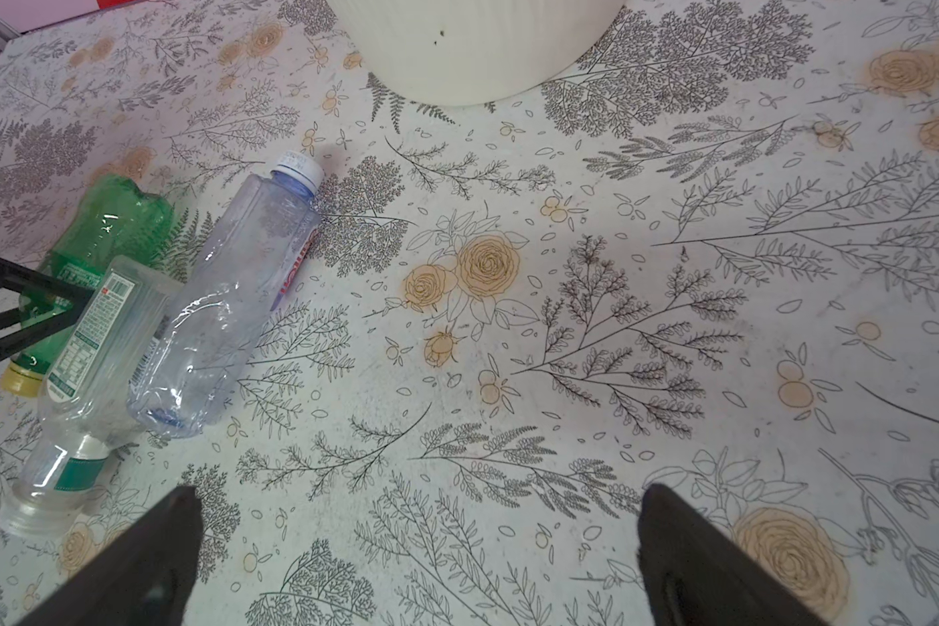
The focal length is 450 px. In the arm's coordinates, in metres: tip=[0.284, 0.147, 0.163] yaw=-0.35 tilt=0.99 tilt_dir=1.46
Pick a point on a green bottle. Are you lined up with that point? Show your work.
Green bottle: pixel (122, 221)
Spot straight below the gripper: (517, 509)
Error right in the picture ≈ -0.265 m
Error up in the picture ≈ 0.177 m
Picture right, in the arm's axes = (cos(yaw), sin(yaw)) = (cos(-0.35), sin(-0.35)) = (0.939, -0.343)
Picture up, in the arm's axes = (-sin(yaw), cos(yaw)) = (0.343, 0.939)
Move = error right · picture right + error up · picture up = -0.265 · (0.939, -0.343) + 0.177 · (0.343, 0.939) = (-0.188, 0.257) m
Goal = tip + move = (0.284, 0.147) + (-0.188, 0.257) = (0.096, 0.404) m
Length of the move = √((-0.188)² + 0.257²) = 0.318 m
Lined up (within 0.02 m)? 0.318 ≥ 0.02, so no
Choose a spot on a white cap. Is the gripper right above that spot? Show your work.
White cap: pixel (296, 165)
Spot straight below the gripper: (517, 509)
Error right in the picture ≈ -0.123 m
Error up in the picture ≈ 0.194 m
Picture right, in the arm's axes = (cos(yaw), sin(yaw)) = (cos(-0.35), sin(-0.35)) = (0.939, -0.343)
Picture up, in the arm's axes = (-sin(yaw), cos(yaw)) = (0.343, 0.939)
Move = error right · picture right + error up · picture up = -0.123 · (0.939, -0.343) + 0.194 · (0.343, 0.939) = (-0.049, 0.224) m
Goal = tip + move = (0.284, 0.147) + (-0.049, 0.224) = (0.235, 0.371) m
Length of the move = √((-0.049)² + 0.224²) = 0.229 m
Lined up (within 0.02 m)? 0.229 ≥ 0.02, so no
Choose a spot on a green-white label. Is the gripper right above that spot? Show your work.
Green-white label: pixel (77, 357)
Spot straight below the gripper: (517, 509)
Error right in the picture ≈ -0.253 m
Error up in the picture ≈ 0.078 m
Picture right, in the arm's axes = (cos(yaw), sin(yaw)) = (cos(-0.35), sin(-0.35)) = (0.939, -0.343)
Picture up, in the arm's axes = (-sin(yaw), cos(yaw)) = (0.343, 0.939)
Move = error right · picture right + error up · picture up = -0.253 · (0.939, -0.343) + 0.078 · (0.343, 0.939) = (-0.211, 0.160) m
Goal = tip + move = (0.284, 0.147) + (-0.211, 0.160) = (0.073, 0.307) m
Length of the move = √((-0.211)² + 0.160²) = 0.265 m
Lined up (within 0.02 m)? 0.265 ≥ 0.02, so no
